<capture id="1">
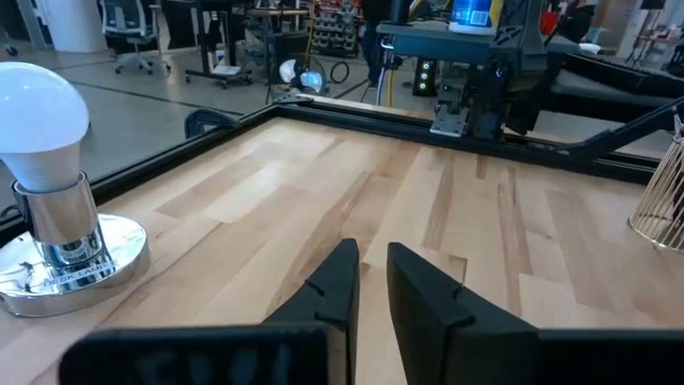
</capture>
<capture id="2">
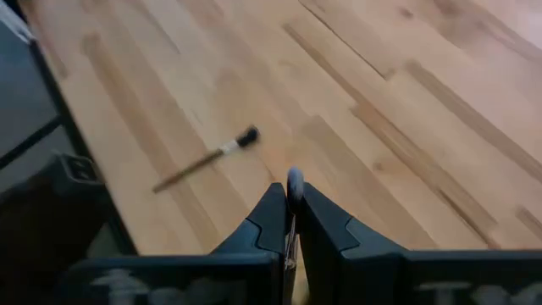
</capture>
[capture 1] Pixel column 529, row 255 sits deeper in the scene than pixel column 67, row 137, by eleven centimetres.
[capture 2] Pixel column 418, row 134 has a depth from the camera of thirty-one centimetres.
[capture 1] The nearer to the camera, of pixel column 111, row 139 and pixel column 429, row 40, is pixel column 429, row 40.
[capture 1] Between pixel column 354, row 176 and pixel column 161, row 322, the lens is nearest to pixel column 161, row 322.
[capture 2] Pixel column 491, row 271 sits three centimetres from the camera.
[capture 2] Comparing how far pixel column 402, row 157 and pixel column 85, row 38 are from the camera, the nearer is pixel column 402, row 157.
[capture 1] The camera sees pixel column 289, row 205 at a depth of thirty-seven centimetres.
